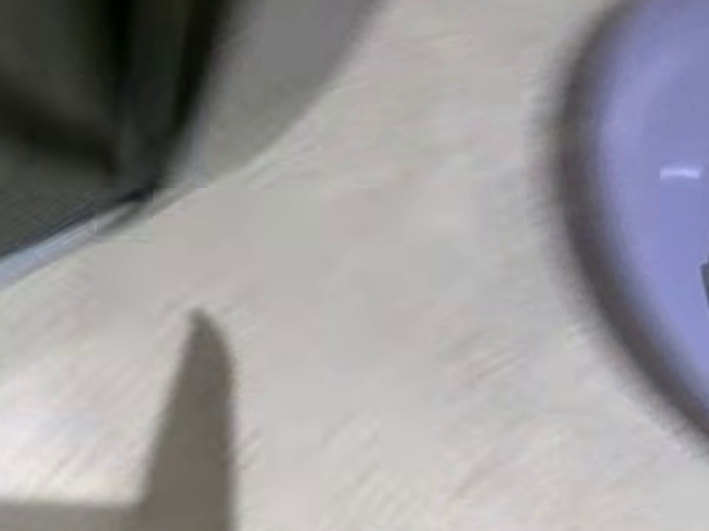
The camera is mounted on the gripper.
What's the depth to the surface at (x=173, y=213) in cm? Format: JSON
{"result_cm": 31.1}
What's the z-distance of the surface at (x=542, y=29) from the camera in cm? Format: JSON
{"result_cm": 37.6}
Quick one: the surface at (x=321, y=130) nearer the lens than the surface at (x=136, y=408)? Format: JSON
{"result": false}
Quick one: depth of the surface at (x=266, y=428) in cm? Format: JSON
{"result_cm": 29.5}
Tell me the distance between the camera and the surface at (x=437, y=382). Answer in cm. Format: JSON
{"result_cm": 31.4}
What distance is the surface at (x=417, y=229) from the camera at in cm? Format: JSON
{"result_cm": 33.0}
